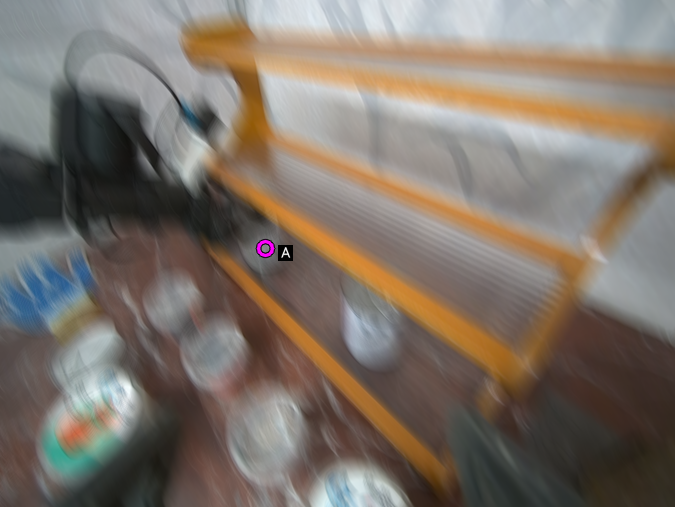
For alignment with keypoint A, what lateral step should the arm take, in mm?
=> left by 82 millimeters
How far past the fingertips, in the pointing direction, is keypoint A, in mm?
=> around 344 millimeters
